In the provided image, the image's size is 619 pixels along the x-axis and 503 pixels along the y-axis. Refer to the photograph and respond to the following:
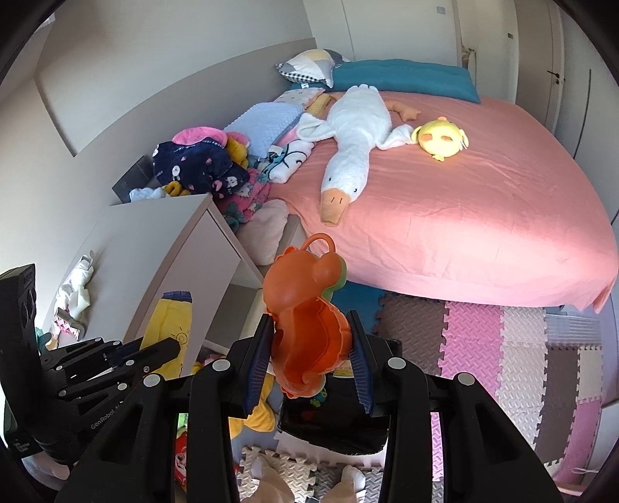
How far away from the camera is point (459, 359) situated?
73.2 centimetres

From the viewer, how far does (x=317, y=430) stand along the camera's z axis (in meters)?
0.647

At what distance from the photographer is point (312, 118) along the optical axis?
2.879ft

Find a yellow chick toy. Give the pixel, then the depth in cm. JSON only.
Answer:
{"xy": [441, 137], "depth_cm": 68.7}

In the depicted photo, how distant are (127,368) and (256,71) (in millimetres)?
1560

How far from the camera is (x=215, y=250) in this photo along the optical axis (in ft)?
1.394

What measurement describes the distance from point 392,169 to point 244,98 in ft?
3.044

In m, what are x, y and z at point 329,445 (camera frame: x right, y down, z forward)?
(0.055, 0.518, 0.516)

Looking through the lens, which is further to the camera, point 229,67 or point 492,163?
point 229,67

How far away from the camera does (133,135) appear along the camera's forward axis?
558 mm

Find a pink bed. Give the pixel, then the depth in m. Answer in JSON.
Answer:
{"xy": [445, 201], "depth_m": 0.622}

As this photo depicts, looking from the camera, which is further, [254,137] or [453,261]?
[254,137]

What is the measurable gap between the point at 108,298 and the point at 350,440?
2.353 feet

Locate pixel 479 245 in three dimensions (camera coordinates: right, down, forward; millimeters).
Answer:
(523, -46, 594)

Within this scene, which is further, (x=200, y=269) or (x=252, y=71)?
(x=252, y=71)

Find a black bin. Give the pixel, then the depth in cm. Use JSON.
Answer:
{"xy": [337, 418], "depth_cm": 70.2}

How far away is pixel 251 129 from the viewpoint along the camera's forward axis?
0.807 metres

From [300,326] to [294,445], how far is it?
0.893 m

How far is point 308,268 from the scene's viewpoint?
0.363 ft

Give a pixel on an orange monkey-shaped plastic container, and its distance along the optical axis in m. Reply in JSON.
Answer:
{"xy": [310, 317], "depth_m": 0.106}

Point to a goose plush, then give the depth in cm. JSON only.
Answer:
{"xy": [356, 132], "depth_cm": 74.7}

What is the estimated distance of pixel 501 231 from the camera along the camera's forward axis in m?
0.547
